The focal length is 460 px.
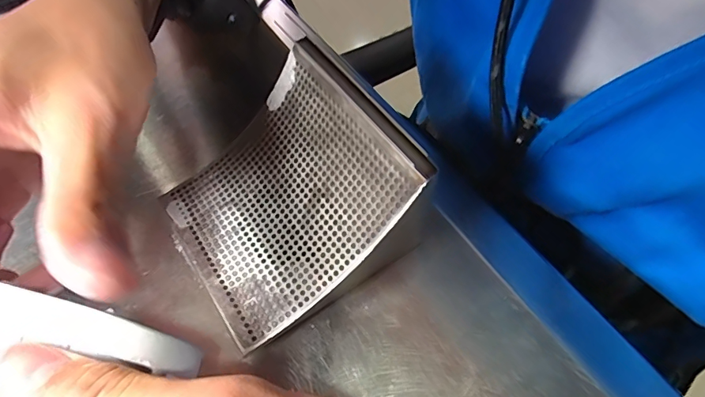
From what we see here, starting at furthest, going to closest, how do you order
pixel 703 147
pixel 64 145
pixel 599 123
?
1. pixel 599 123
2. pixel 703 147
3. pixel 64 145

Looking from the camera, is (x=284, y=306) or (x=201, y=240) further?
(x=201, y=240)

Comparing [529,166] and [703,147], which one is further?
[529,166]

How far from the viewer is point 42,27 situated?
153 mm

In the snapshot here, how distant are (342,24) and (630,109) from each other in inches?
19.94

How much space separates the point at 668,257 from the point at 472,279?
0.348 feet

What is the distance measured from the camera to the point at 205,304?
0.693 feet

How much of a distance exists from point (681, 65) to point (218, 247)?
204mm

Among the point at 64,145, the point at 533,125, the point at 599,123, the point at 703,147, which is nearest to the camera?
the point at 64,145

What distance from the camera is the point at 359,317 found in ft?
0.68

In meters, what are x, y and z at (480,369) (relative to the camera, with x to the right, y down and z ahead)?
(0.054, 0.072, 0.193)

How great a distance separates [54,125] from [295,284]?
0.11 metres

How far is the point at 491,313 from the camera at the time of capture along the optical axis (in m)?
0.21

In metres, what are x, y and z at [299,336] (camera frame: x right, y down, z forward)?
(-0.024, 0.061, 0.203)

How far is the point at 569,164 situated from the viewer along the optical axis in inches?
9.22

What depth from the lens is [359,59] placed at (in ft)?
1.88

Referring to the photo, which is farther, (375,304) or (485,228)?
(485,228)

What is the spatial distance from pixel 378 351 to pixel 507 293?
0.07m

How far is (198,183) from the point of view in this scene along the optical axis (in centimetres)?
23.6

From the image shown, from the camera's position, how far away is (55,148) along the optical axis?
0.14m

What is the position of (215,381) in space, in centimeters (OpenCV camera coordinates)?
(-3.5, 4.7, 11.8)

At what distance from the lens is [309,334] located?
8.01 inches

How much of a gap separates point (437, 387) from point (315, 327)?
2.28 inches
